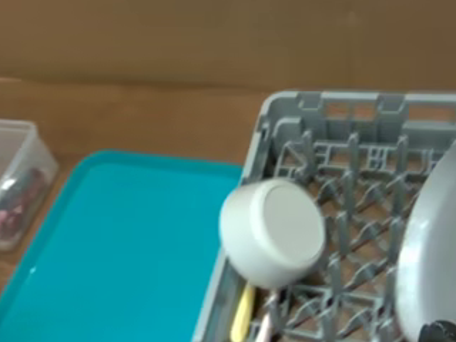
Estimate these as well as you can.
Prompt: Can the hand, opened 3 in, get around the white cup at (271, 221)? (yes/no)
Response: no

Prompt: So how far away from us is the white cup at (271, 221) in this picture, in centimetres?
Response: roughly 45.6 cm

